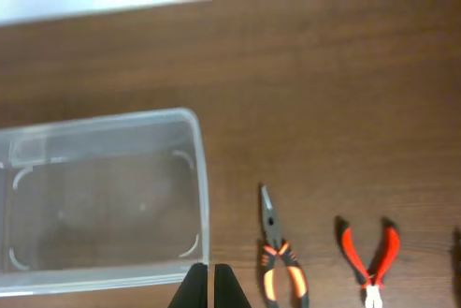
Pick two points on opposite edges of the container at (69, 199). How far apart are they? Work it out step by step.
Real span ≈ 19.2 cm
Opposite edges: (56, 123), (70, 291)
Span in pixels = sqrt((70 - 56)^2 + (291 - 123)^2) = 169 px
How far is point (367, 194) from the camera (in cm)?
40.3
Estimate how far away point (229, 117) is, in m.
0.45
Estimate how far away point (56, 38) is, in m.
0.51
